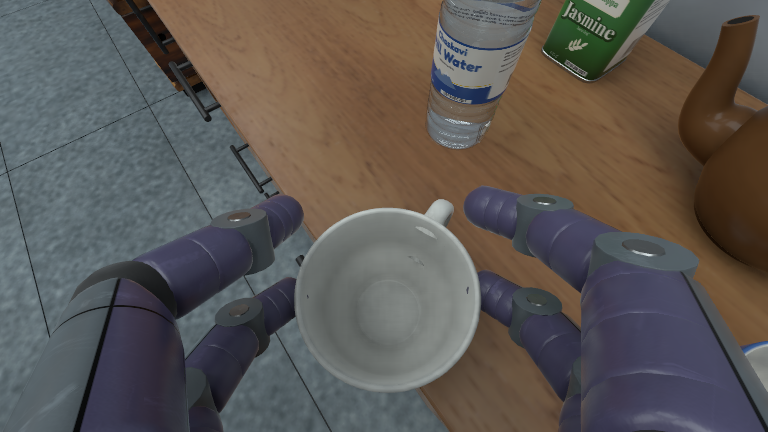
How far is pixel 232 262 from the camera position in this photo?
101mm

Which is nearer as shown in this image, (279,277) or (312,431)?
(312,431)

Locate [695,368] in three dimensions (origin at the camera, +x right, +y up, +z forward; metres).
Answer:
(0.045, -0.022, 0.045)

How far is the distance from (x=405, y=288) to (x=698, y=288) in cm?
15.1

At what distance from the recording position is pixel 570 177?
0.963ft

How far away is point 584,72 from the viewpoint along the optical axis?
1.110ft

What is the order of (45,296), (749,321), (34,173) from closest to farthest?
(749,321), (45,296), (34,173)

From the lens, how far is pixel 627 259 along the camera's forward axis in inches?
2.95

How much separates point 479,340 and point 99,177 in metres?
1.65

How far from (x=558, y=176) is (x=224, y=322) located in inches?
11.59

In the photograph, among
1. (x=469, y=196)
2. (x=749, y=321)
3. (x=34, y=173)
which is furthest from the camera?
(x=34, y=173)

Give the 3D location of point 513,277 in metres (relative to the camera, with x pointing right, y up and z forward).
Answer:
(0.105, -0.050, 0.254)

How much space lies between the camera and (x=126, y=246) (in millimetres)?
1154

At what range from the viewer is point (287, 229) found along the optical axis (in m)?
0.13

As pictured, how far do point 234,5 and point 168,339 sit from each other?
1.623 ft

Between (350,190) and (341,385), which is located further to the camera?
(341,385)

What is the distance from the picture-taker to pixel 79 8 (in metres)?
1.79

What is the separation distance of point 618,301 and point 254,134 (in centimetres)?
33.2

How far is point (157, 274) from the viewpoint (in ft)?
0.27

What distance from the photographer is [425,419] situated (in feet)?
2.97

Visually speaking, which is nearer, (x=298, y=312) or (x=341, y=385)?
(x=298, y=312)

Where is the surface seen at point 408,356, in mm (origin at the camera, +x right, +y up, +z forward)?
(14, -78, 175)

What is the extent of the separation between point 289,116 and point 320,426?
3.005ft
